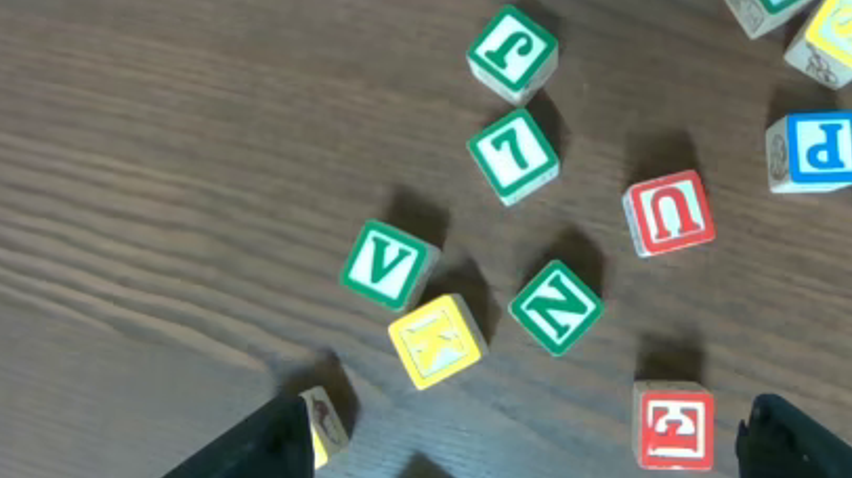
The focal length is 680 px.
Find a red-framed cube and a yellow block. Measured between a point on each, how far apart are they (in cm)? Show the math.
Red-framed cube: pixel (668, 212), depth ≈ 28.4 cm
Yellow block: pixel (435, 336), depth ≈ 28.2 cm
Offset across the image ≈ 10.9 cm
Depth offset = 28.4 − 28.2 = 0.2 cm
Distance = √(offset across the image² + depth offset²) = √(10.9² + 0.2²) = 10.9 cm
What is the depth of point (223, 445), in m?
0.08
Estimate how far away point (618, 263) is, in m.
0.31
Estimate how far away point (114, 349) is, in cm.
32.0
